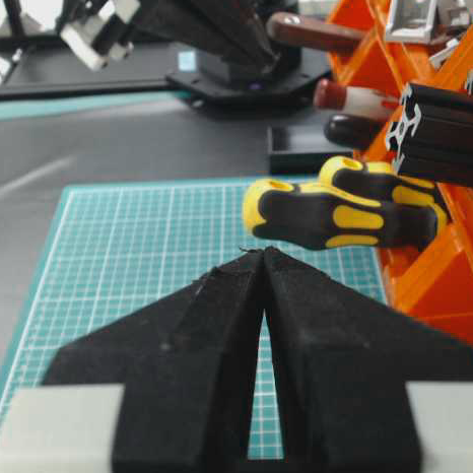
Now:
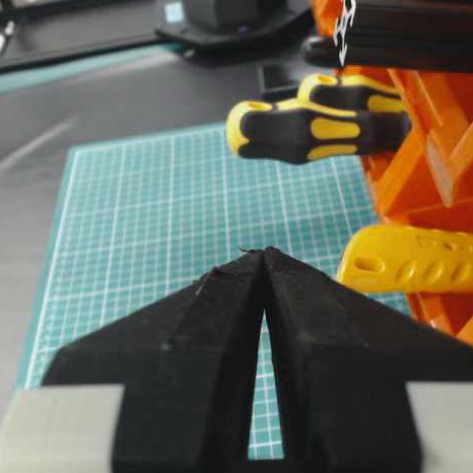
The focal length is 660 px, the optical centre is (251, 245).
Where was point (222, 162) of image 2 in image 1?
[222, 221]
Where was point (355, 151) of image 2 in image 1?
[375, 243]
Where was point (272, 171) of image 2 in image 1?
hidden
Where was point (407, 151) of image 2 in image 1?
[435, 254]
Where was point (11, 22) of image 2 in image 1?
[19, 50]
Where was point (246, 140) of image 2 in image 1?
[263, 221]
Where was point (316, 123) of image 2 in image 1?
[338, 211]
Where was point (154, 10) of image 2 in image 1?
[167, 56]
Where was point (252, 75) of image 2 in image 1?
[260, 134]
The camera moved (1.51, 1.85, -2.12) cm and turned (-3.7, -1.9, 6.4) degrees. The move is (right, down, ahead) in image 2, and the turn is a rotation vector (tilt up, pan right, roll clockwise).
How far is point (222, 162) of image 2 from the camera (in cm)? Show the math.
In image 1: (222, 221)
Lens distortion: small
With the camera's turn undone = (222, 221) rotated by (3.7, 1.9, -6.4) degrees = (239, 180)
Shift in y = 180 - 162 = 18 px
Pixels from centre = 180 - 245 = -65 px
Depth = (focal length × move down - pixels from centre × move ahead) / shift = (660 × 1.85 - (-65) × (-2.12)) / 18 = (1221 - 137.8) / 18 = 1083.2 / 18 = 60.2 cm
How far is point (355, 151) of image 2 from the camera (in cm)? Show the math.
In image 1: (375, 243)
Lens distortion: small
With the camera's turn undone = (375, 243) rotated by (3.7, 1.9, -6.4) degrees = (395, 185)
Shift in x = 395 - 355 = 40 px
Pixels from centre = 395 - 251 = 144 px
Depth = (focal length × move right - pixels from centre × move ahead) / shift = (660 × 1.51 - 144 × (-2.12)) / 40 = (996.6 - (-305.28)) / 40 = 1301.88 / 40 = 32.5 cm
